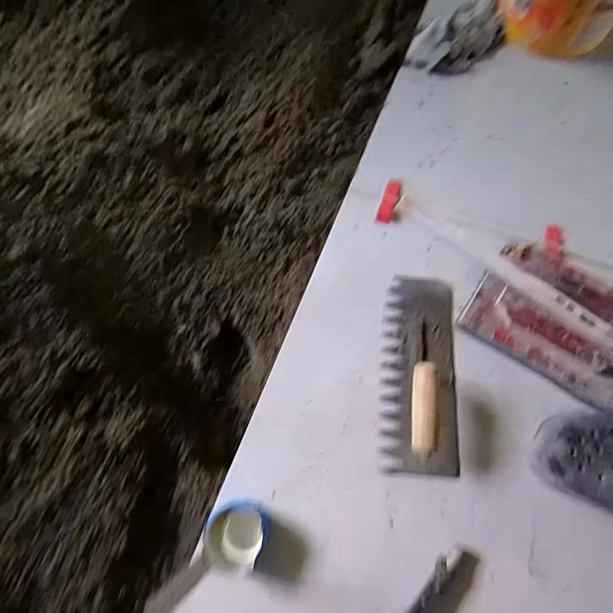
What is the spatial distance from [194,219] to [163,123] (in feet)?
0.694

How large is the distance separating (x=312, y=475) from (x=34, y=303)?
0.444m

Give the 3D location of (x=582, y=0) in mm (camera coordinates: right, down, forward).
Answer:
(458, -508, 657)

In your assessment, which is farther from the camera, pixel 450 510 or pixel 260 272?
pixel 260 272

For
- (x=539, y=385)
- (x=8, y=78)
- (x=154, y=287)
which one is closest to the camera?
(x=539, y=385)

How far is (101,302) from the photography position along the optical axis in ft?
1.962

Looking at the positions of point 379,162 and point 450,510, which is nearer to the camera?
point 450,510

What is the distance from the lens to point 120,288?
61.8cm

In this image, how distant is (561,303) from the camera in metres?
0.507

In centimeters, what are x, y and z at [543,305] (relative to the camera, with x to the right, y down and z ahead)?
(30.9, -0.1, 51.6)

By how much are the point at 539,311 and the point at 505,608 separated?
365 mm

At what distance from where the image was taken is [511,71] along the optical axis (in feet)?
2.479

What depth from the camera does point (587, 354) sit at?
0.510 metres

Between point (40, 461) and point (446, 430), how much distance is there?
21.03 inches

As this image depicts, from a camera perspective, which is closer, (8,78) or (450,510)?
(450,510)

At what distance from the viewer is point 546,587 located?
1.569 ft

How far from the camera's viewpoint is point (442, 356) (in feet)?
1.891

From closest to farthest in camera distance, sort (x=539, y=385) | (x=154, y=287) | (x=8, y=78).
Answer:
1. (x=539, y=385)
2. (x=154, y=287)
3. (x=8, y=78)

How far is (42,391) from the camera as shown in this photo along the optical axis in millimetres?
519

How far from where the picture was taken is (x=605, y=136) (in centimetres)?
67.2

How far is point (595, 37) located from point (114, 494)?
1070 millimetres

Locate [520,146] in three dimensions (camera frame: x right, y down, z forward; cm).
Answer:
(37.3, -27.8, 68.9)

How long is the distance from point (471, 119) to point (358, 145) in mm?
210
